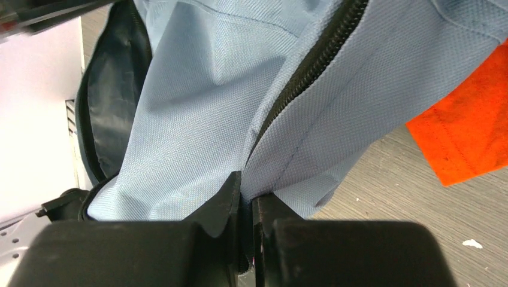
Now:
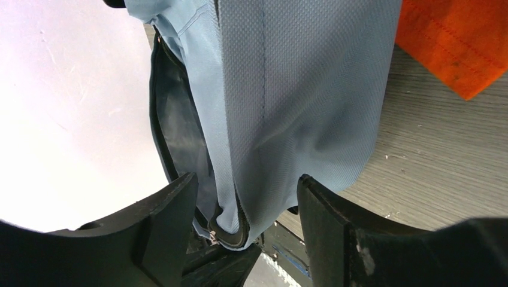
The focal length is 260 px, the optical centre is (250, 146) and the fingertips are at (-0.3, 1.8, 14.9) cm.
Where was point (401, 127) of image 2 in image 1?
[380, 181]
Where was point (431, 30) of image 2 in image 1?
[437, 128]
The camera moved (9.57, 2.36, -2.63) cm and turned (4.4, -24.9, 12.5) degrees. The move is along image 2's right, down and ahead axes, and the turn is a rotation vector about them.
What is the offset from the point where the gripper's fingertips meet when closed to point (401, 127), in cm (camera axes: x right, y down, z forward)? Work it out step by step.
Match in image 1: (380, 181)
Lens distortion: small
Without the rotation = (380, 181) rotated by (-4.4, 24.9, -12.5) degrees = (590, 163)
Shift in x = 590 - 401 = 189 px
Pixels from centre = 590 - 250 = 340 px
Depth = (focal length * move right - pixels from centre * move ahead) / shift = (260 * 9.57 - 340 * (-2.63)) / 189 = (2488.2 - (-894.2)) / 189 = 3382.4 / 189 = 17.9 cm
Right of the camera = (x - centre x) * depth / focal length = (401 - 250) * 17.9 / 260 = 10.4 cm
Down from the camera = (y - centre y) * depth / focal length = (127 - 146) * 17.9 / 260 = -1.3 cm
Offset = (right, down, depth) - fingertips = (10.4, -1.3, 17.9) - (-0.3, 1.8, 14.9) = (10.7, -3.1, 3.0) cm
Is that point where the fingertips would close? no
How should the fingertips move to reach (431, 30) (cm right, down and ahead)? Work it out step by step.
Match in image 1: (437, 128)
Lens distortion: small
Without the rotation = (437, 128) rotated by (-4.4, 24.9, -12.5) degrees = (690, 61)
Shift in x = 690 - 431 = 259 px
Pixels from centre = 690 - 250 = 440 px
Depth = (focal length * move right - pixels from centre * move ahead) / shift = (260 * 9.57 - 440 * (-2.63)) / 259 = (2488.2 - (-1157.2)) / 259 = 3645.4 / 259 = 14.1 cm
Right of the camera = (x - centre x) * depth / focal length = (431 - 250) * 14.1 / 260 = 9.8 cm
Down from the camera = (y - centre y) * depth / focal length = (30 - 146) * 14.1 / 260 = -6.3 cm
Offset = (right, down, depth) - fingertips = (9.8, -6.3, 14.1) - (-0.3, 1.8, 14.9) = (10.1, -8.1, -0.8) cm
Is that point where the fingertips would close? no
